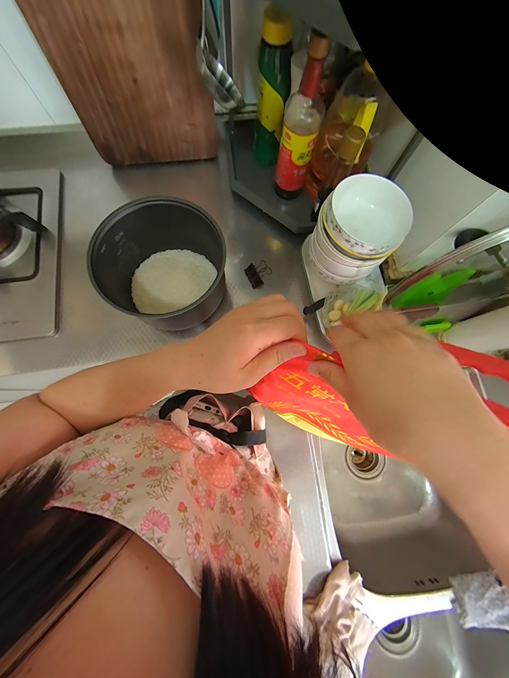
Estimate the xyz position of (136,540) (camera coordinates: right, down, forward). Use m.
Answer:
(-0.086, 0.147, 0.176)

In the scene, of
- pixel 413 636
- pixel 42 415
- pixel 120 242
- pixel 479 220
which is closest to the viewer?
pixel 42 415

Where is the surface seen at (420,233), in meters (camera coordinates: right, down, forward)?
(0.344, -0.218, 0.499)

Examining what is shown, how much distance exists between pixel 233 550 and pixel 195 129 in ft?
2.615

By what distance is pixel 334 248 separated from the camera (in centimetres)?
43.5

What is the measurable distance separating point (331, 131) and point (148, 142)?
439mm

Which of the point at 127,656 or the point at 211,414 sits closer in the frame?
the point at 127,656

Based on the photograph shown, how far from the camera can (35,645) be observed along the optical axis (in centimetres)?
11.7

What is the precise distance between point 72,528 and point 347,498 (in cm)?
70.0

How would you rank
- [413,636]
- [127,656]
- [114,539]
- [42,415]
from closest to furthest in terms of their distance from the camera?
[127,656] < [114,539] < [42,415] < [413,636]

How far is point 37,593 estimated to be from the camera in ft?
0.429

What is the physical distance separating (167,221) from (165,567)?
57.4 cm

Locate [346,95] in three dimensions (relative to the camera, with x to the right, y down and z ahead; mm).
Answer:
(161, -426, 421)

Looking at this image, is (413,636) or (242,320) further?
(413,636)

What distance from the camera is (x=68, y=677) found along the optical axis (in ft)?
0.371

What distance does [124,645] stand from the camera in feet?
0.426

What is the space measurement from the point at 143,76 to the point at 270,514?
0.792 m

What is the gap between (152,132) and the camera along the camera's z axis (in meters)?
0.583

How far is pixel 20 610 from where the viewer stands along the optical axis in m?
0.124

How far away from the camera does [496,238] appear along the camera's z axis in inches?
11.08

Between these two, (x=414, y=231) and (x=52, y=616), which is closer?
(x=52, y=616)

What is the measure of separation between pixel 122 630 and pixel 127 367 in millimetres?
180

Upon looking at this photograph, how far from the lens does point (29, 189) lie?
1.922ft
